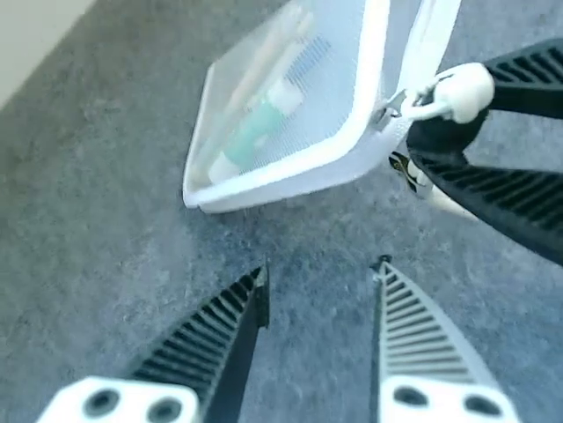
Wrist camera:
As for the surface at (262, 256) and the surface at (59, 248), the farther away is the surface at (59, 248).
As the crow flies, the surface at (435, 215) to the surface at (26, 241) is 352 millimetres.
From the viewpoint of this photo, the surface at (509, 311) is 250 millimetres away.
Of the surface at (435, 215) and the surface at (152, 55), the shallower in depth is the surface at (435, 215).
The surface at (552, 207) is at a depth of 87 millimetres.
The z-distance from the camera to the surface at (26, 241) is 365 millimetres.
distance from the surface at (59, 248) to the surface at (152, 55) is roughly 197 millimetres
distance from the surface at (262, 256) to the surface at (552, 207) is roughly 229 millimetres
